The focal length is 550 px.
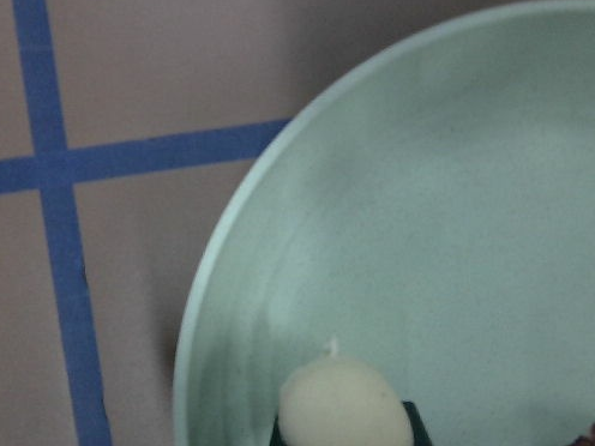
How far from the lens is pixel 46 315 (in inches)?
6.34

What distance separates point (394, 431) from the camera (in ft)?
0.41

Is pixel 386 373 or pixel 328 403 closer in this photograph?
pixel 328 403

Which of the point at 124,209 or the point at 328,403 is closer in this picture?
the point at 328,403

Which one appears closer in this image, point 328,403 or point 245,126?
point 328,403

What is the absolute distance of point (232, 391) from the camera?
0.500ft

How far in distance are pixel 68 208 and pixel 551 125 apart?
140mm

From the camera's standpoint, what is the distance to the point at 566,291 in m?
0.16

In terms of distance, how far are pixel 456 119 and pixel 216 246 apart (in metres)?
0.07

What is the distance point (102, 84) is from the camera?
161mm

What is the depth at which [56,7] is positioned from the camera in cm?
16.1

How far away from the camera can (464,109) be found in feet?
0.50

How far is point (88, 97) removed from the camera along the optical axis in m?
0.16

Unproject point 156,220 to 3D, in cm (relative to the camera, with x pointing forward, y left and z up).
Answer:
(16.2, 4.1, 0.1)

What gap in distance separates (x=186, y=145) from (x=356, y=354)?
0.08 metres

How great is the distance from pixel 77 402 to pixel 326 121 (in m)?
0.11

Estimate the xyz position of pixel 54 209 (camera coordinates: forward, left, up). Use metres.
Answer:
(0.162, 0.070, 0.004)

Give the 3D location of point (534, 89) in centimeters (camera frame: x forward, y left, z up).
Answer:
(15.3, -6.5, 3.7)

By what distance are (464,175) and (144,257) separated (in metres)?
0.10

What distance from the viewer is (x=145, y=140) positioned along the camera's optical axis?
0.529 ft

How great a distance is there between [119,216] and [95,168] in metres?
0.01
